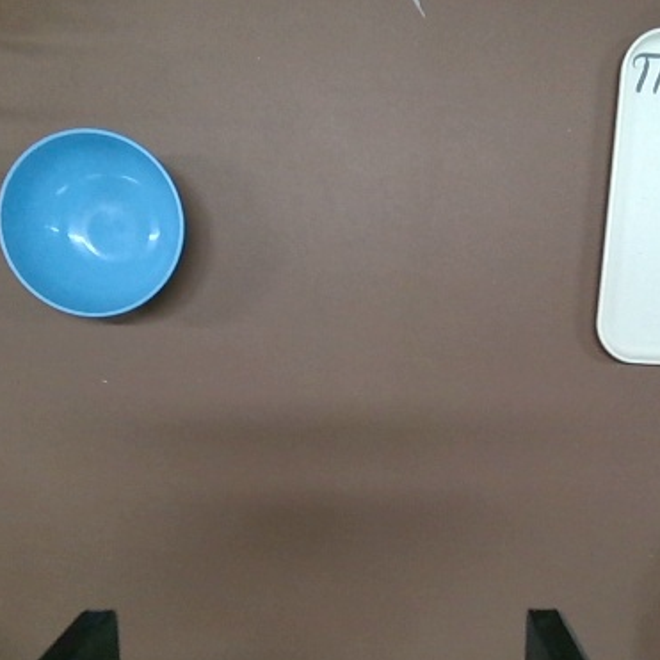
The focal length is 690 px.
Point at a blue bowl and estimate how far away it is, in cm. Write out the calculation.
Position in the image: (91, 217)
Opposite edges: (22, 155), (157, 289)
Size in the image = sqrt((157 - 22)**2 + (289 - 155)**2) = 190 px
Actual size ~ 13.4 cm
Distance from the camera = focal length * actual size / size in the image = 690 * 13.4 / 190 = 48.7 cm
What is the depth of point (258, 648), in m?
0.596
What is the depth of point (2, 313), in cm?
55.2
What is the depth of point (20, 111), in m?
0.532
